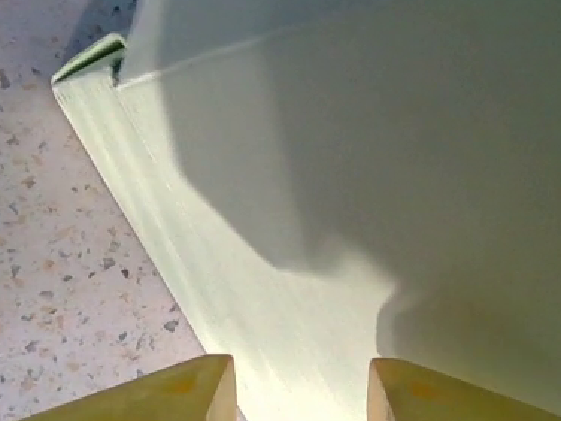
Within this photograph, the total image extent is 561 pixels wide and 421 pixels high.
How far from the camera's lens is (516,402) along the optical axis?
0.074 m

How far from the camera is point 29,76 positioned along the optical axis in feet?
0.461

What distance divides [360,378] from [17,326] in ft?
0.265

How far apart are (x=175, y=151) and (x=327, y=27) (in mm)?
55

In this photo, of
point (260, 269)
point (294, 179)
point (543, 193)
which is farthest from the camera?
point (260, 269)

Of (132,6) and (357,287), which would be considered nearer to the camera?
(357,287)

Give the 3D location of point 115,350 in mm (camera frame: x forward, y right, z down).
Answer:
(155, -43, 36)

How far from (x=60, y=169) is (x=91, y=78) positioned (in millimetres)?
30

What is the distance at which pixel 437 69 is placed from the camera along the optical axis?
67 mm

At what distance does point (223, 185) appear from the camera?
0.116 metres

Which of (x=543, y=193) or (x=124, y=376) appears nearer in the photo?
(x=543, y=193)

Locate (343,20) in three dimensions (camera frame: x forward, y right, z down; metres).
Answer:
(0.072, 0.008, -0.024)

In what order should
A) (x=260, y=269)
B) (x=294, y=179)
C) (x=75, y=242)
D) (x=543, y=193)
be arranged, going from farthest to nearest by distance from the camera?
(x=75, y=242) → (x=260, y=269) → (x=294, y=179) → (x=543, y=193)

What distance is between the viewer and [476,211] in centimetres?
7.4

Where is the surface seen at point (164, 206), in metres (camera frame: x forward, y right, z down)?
(0.141, -0.028, -0.001)

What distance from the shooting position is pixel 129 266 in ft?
0.519

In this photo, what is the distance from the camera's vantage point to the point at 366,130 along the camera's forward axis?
8.0 cm

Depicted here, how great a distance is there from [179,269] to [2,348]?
0.147 feet

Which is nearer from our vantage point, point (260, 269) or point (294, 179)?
point (294, 179)

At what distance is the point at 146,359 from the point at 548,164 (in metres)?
0.126

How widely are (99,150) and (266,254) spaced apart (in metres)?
0.055

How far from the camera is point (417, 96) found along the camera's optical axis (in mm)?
71

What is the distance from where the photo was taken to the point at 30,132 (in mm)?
141
